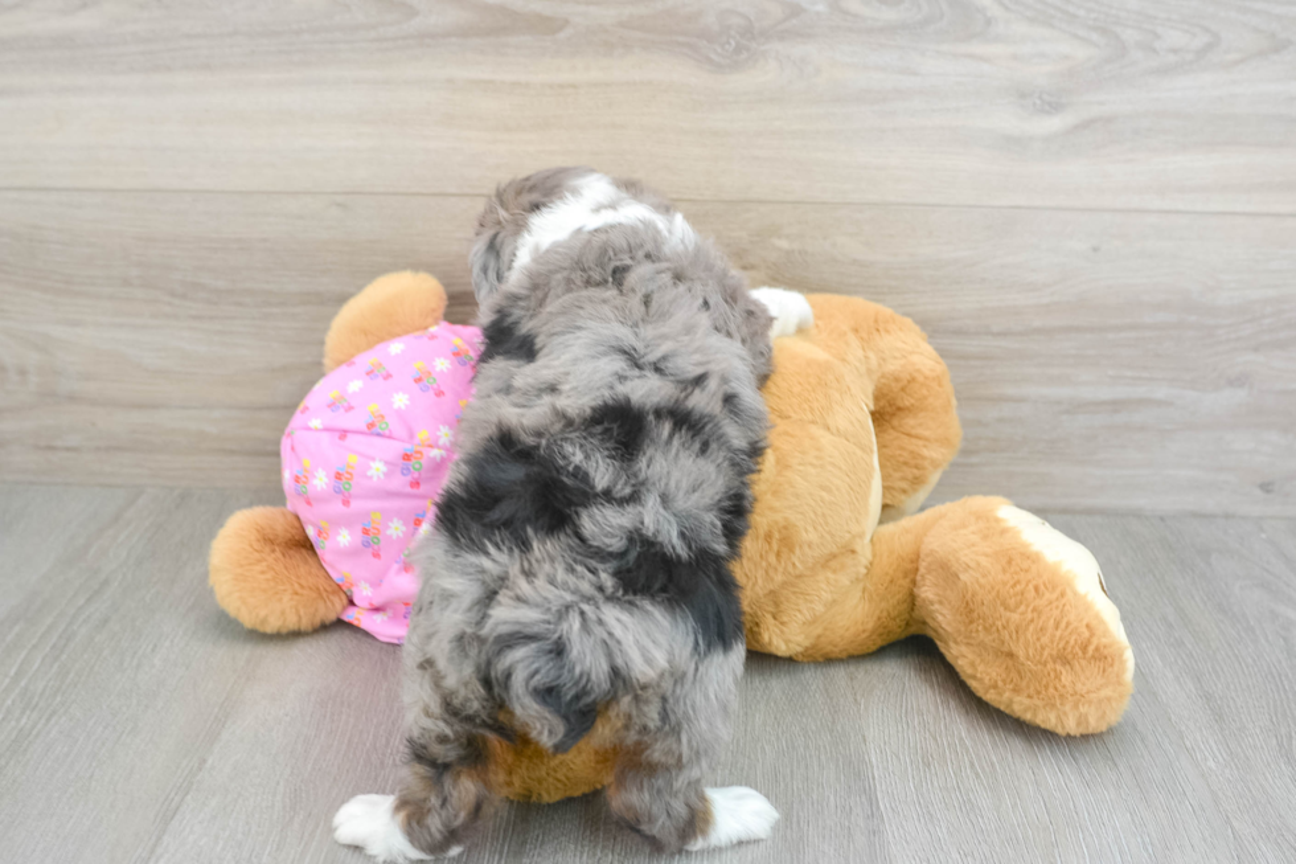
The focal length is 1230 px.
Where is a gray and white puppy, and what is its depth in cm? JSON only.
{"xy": [587, 518], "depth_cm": 50.9}
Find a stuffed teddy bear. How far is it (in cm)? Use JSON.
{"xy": [792, 551], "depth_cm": 63.5}
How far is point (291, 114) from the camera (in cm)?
73.2
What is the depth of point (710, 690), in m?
0.52
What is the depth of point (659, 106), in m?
0.72
